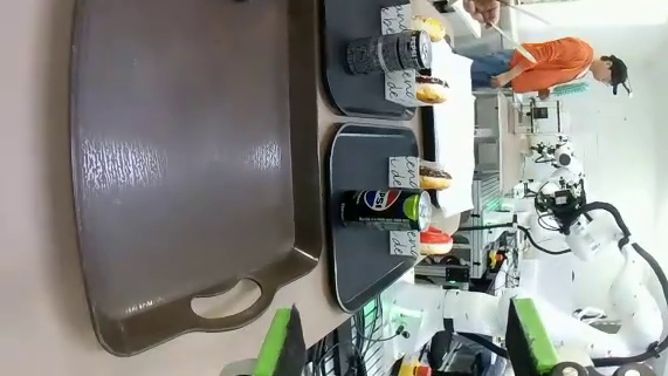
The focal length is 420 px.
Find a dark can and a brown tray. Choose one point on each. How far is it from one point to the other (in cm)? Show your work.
Dark can: pixel (404, 209), depth: about 51.0 cm
Brown tray: pixel (193, 104), depth: about 32.7 cm
Gap in the image plane: about 21.0 cm
Depth gap = 51.0 - 32.7 = 18.3 cm
Distance = sqrt(gap in the image plane^2 + depth gap^2) = sqrt(21.0^2 + 18.3^2) = 27.9 cm
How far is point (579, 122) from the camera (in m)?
4.299
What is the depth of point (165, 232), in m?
0.302
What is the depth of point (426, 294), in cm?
110.3
